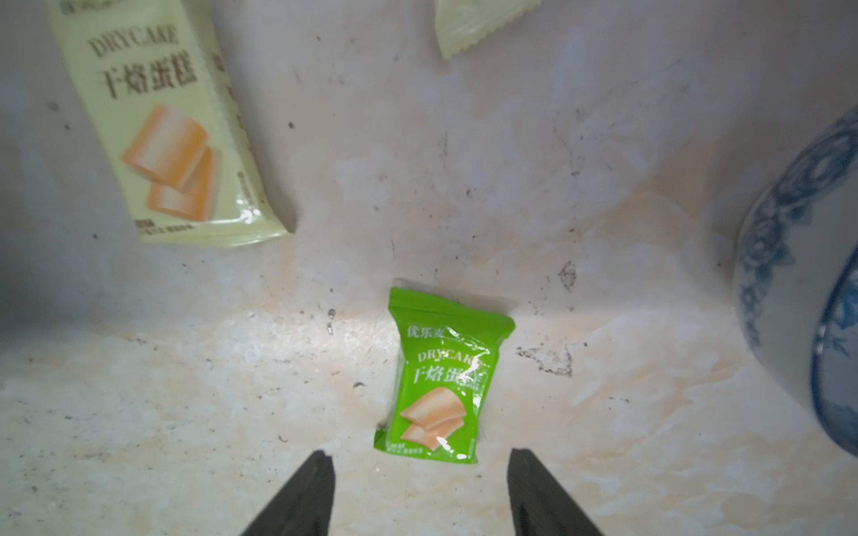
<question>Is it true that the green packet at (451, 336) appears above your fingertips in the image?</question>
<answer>yes</answer>
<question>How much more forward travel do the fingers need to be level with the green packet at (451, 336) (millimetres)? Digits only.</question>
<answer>39</answer>
